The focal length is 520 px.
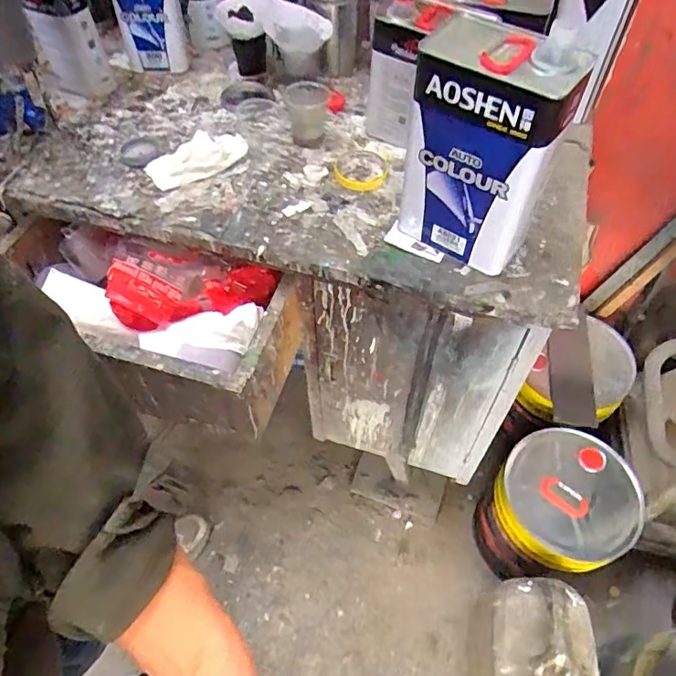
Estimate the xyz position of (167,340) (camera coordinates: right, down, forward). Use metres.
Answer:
(-0.267, 0.004, 0.816)

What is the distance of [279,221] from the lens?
2.519ft

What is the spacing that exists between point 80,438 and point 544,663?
2.901 ft

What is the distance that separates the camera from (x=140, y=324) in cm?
81.4

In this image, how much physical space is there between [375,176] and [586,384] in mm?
677

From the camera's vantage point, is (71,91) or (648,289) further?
(648,289)

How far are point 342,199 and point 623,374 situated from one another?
82.5 centimetres

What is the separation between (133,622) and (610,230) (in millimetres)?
1103

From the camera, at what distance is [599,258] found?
1157 mm

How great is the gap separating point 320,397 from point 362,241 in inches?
18.12

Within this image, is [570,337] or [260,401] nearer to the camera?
[260,401]

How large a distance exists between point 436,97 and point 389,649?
1143mm

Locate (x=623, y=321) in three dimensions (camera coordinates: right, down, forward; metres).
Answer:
(0.719, -0.043, 1.309)

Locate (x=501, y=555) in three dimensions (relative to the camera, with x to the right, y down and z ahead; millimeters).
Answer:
(377, 500, 1195)

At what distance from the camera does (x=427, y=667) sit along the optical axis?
1.15 metres

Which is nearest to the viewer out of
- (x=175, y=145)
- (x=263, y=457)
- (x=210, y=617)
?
(x=210, y=617)

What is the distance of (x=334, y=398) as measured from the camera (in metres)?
1.09

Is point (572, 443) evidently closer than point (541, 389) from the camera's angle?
Yes

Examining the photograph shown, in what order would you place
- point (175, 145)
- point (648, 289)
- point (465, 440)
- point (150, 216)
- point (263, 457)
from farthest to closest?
point (263, 457)
point (648, 289)
point (465, 440)
point (175, 145)
point (150, 216)

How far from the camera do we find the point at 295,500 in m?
1.41

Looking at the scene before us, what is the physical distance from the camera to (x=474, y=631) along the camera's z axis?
110.9 centimetres

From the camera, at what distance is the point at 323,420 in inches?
46.80

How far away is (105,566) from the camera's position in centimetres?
28.8
